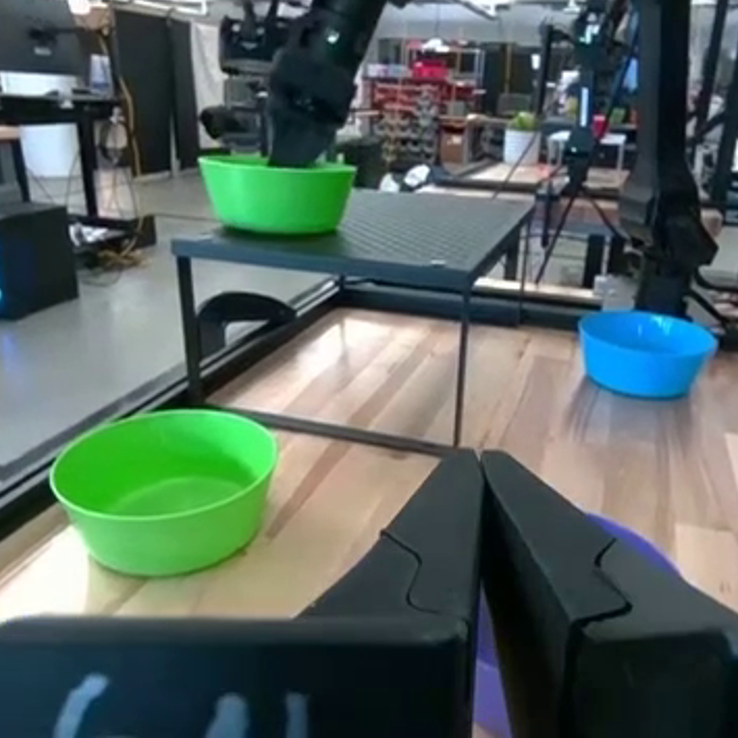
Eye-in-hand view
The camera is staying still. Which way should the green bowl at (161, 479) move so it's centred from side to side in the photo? right
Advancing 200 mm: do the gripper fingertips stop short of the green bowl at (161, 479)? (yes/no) yes
